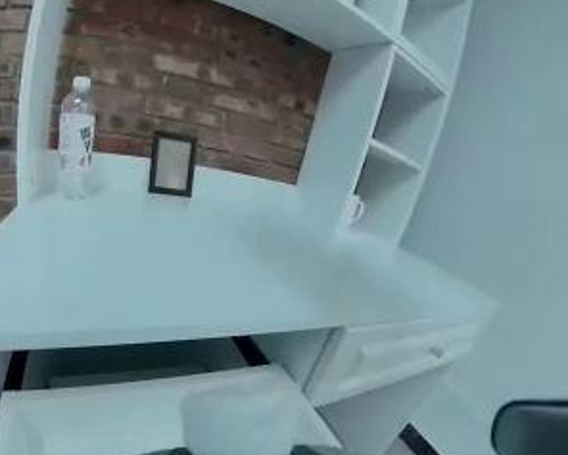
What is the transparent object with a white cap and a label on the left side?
A bottle
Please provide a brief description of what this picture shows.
The picture shows a white desk with built-in shelves and an open drawer, on which a bottle and a small dark-framed picture frame stand in front of a brick wall.
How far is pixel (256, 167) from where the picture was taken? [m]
0.912 meters
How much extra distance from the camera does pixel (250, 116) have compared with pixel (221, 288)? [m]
0.556 meters
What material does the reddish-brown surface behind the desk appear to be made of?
Brick
